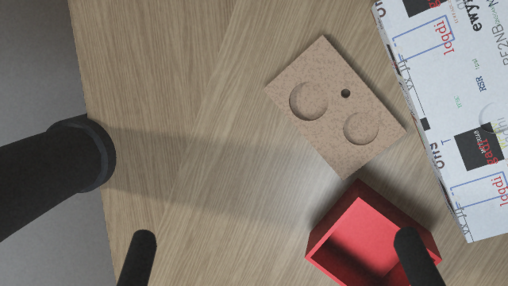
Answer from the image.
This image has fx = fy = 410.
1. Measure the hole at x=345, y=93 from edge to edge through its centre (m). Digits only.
0.009
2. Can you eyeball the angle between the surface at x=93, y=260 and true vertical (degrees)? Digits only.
0
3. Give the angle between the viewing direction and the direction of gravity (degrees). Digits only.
19
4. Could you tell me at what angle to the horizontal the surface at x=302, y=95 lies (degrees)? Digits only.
0
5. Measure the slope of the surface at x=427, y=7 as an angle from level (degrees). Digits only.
0
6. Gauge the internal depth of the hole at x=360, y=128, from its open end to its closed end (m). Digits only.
0.006
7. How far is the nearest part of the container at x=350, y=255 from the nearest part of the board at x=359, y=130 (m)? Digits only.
0.009
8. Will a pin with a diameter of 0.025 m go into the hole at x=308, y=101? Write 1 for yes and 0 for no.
1
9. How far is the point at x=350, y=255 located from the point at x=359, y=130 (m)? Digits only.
0.140
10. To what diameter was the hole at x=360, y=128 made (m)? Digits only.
0.034
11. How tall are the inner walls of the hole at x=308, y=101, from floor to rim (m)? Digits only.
0.008
